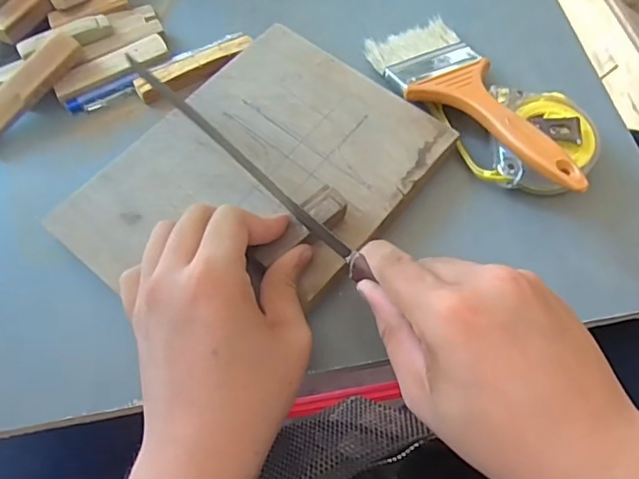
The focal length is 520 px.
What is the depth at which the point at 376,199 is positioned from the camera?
32.0 cm

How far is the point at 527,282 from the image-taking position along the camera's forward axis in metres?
0.209

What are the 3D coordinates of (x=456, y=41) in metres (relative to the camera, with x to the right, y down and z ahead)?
(0.101, -0.146, 0.379)

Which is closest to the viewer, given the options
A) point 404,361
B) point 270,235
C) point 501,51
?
point 404,361

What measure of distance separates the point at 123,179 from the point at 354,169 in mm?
146

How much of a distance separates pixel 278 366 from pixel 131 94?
248 mm

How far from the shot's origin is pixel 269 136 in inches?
13.36

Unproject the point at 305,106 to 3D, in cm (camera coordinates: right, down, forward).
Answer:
(-0.9, -9.0, 35.0)

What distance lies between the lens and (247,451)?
0.725 ft

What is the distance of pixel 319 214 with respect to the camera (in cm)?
29.3

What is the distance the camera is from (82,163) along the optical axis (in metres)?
0.372

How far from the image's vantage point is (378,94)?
1.151 ft

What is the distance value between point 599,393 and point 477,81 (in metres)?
0.220

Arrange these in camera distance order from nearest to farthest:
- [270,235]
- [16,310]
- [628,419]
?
[628,419] < [270,235] < [16,310]

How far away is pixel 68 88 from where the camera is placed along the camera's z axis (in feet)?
1.222

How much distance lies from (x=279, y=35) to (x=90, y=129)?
15.4cm

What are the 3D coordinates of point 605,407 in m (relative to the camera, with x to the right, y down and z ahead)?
(0.109, 0.064, 0.197)

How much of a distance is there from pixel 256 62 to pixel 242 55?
0.53 inches

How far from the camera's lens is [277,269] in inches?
10.97

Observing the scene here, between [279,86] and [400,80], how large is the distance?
0.275 feet

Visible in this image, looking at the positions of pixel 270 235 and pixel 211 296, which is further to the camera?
pixel 270 235

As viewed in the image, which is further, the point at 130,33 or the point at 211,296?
the point at 130,33

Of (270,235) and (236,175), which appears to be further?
(236,175)
